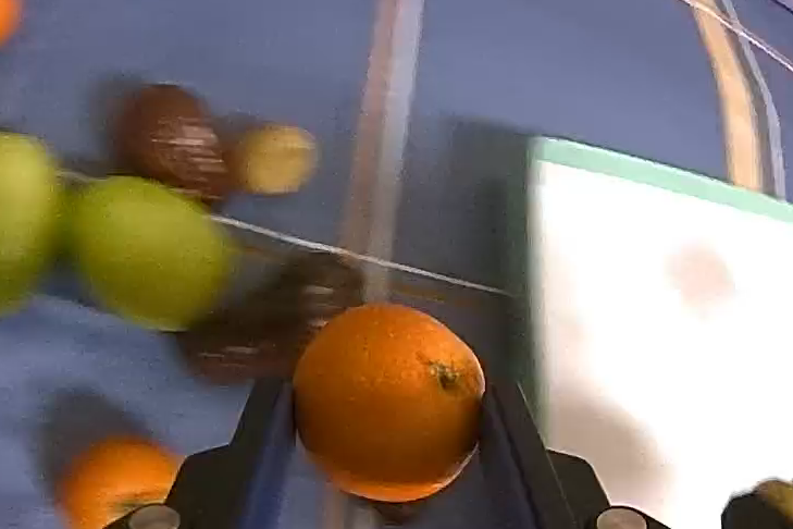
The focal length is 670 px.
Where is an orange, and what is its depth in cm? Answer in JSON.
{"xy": [388, 389], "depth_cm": 10.5}
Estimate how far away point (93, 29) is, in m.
0.223
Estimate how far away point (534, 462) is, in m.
0.088
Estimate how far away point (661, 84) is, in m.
0.327
